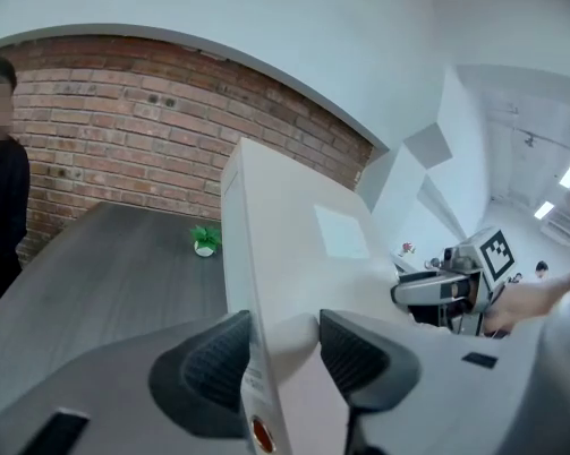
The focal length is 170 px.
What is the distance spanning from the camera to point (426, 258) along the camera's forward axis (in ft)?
6.950

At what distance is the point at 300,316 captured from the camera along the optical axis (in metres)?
0.101

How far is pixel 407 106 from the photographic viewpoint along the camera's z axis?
2.426 ft

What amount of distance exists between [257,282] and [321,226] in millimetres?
72

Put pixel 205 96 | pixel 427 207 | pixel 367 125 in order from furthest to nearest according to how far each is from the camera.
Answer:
pixel 427 207 > pixel 367 125 > pixel 205 96

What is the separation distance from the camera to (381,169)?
0.902m

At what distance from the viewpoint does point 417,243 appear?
1753mm

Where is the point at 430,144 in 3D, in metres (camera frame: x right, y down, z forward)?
(0.850, -0.486, 0.767)

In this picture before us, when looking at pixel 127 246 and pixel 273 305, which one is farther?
pixel 127 246

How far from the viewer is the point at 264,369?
0.078 meters

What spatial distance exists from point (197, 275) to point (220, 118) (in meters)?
0.617

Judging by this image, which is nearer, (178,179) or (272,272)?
(272,272)

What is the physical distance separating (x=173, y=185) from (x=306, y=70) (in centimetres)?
72.2

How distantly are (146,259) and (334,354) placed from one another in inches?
20.25

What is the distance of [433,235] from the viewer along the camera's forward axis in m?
1.941

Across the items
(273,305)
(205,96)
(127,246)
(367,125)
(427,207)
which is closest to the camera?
(273,305)

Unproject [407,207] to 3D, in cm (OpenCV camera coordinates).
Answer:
(85.1, -13.8, 104.2)

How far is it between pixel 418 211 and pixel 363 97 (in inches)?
53.59

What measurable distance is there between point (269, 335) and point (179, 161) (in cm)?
76.7

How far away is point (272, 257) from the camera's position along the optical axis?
0.108m

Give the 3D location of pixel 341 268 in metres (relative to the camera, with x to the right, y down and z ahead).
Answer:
(0.046, 0.034, 0.134)

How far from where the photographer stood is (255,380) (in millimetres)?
83

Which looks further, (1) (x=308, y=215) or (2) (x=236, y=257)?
(1) (x=308, y=215)
